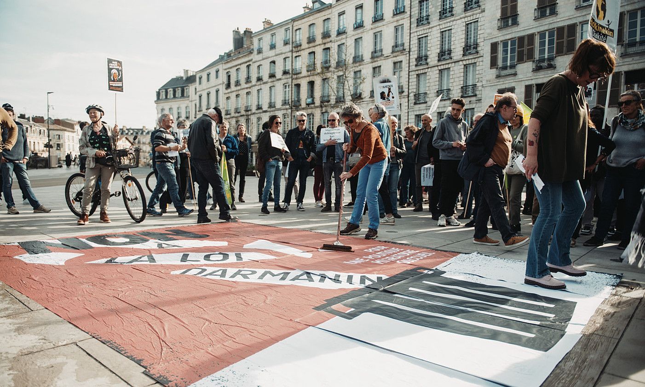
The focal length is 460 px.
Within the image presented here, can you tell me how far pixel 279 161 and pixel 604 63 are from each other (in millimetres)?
6672

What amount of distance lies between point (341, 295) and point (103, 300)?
1.73 meters

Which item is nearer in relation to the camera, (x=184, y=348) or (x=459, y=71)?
(x=184, y=348)

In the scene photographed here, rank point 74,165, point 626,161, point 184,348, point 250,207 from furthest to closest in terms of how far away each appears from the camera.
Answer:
1. point 74,165
2. point 250,207
3. point 626,161
4. point 184,348

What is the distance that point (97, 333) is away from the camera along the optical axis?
2.70 m

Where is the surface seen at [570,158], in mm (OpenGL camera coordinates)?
(1973, 280, -3650)

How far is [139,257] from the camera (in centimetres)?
470

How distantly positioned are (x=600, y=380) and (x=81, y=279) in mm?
3724

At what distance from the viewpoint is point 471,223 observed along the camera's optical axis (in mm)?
7363

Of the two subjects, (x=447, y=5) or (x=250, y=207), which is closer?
(x=250, y=207)

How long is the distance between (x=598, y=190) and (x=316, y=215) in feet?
15.0

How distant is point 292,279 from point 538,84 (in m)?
27.1

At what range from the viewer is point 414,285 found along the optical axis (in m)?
3.74

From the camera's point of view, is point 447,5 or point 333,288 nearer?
point 333,288

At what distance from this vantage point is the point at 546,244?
3.75 meters

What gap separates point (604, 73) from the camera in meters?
3.52

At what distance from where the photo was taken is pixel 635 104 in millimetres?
5426

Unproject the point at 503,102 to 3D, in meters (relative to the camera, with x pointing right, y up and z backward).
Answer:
(2.12, 1.07, -5.39)

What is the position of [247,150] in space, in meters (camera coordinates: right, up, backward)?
(-1.91, 1.09, -11.73)

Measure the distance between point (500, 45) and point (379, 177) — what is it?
2675 centimetres

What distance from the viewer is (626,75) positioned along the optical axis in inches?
916

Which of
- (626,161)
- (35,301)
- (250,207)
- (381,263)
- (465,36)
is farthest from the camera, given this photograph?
(465,36)

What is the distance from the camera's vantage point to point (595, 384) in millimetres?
2152
